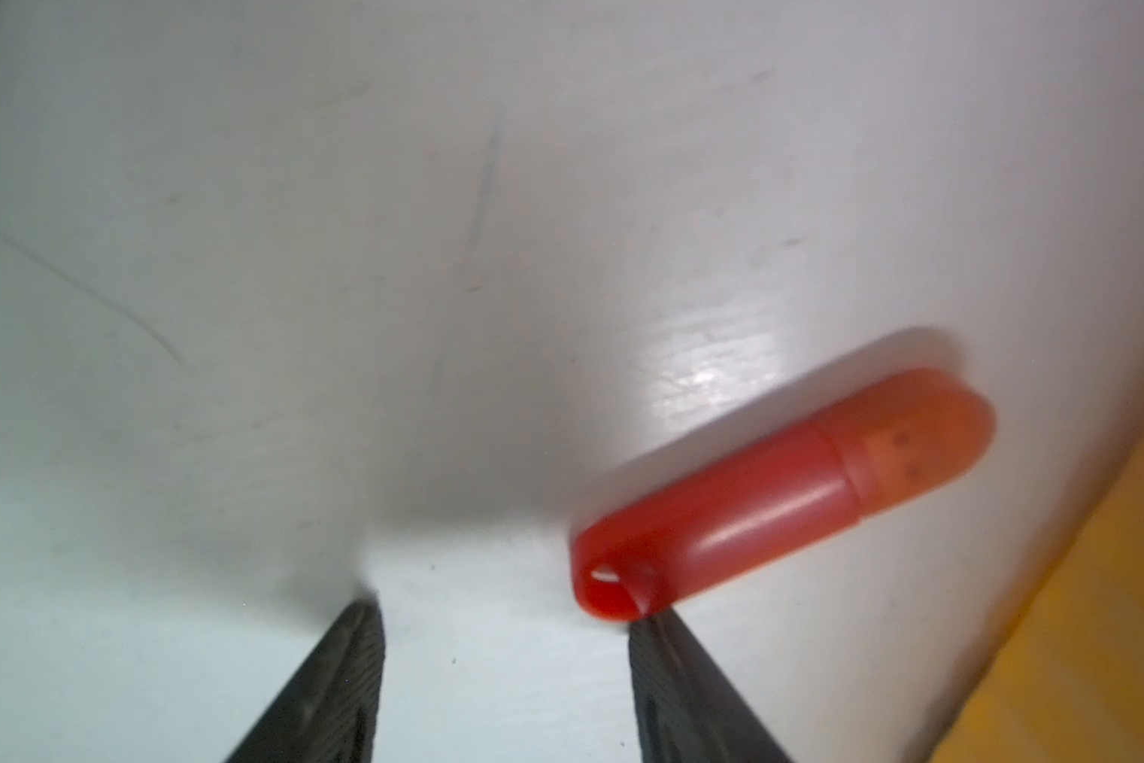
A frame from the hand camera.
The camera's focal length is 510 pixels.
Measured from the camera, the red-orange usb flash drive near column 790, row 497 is 0.073 m away.
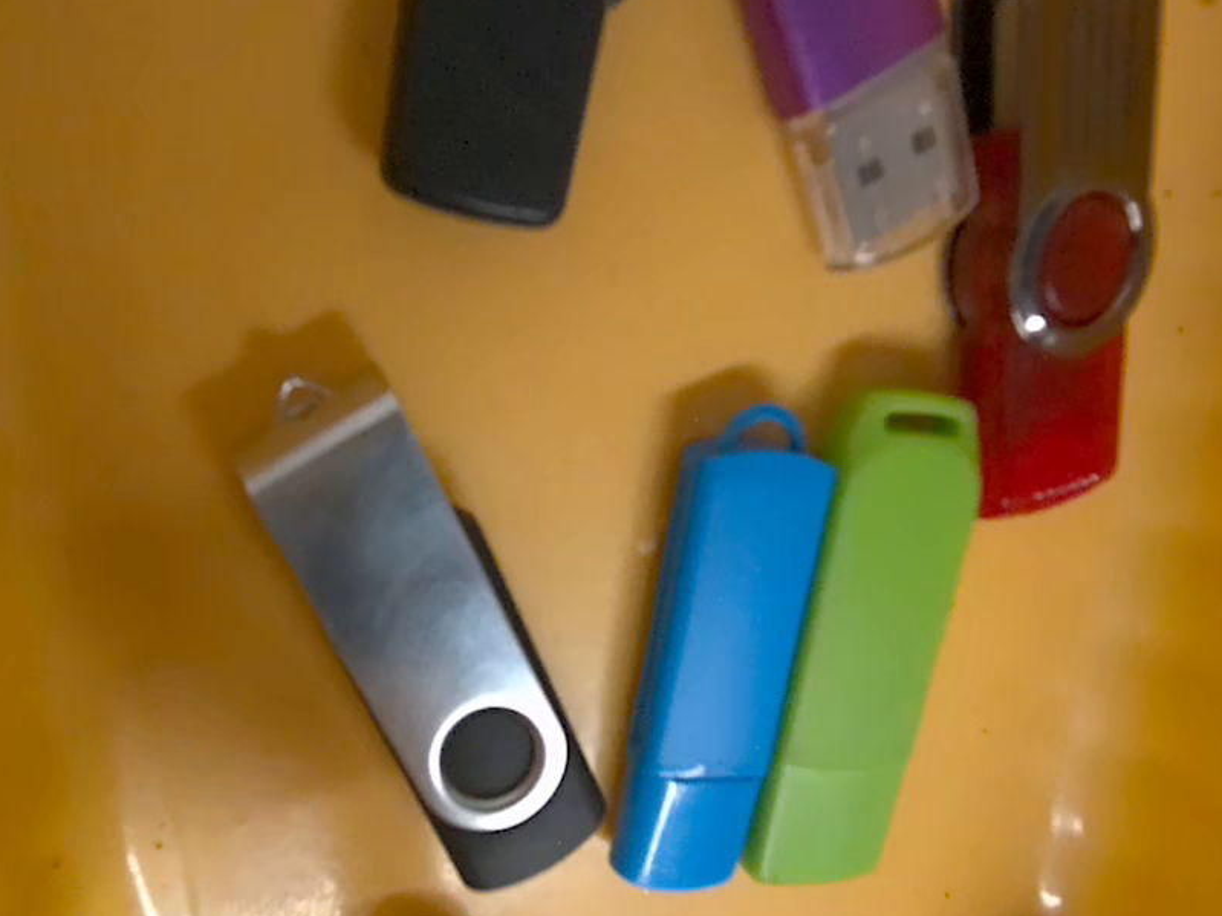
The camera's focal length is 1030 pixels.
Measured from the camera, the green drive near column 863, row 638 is 0.122 m away.
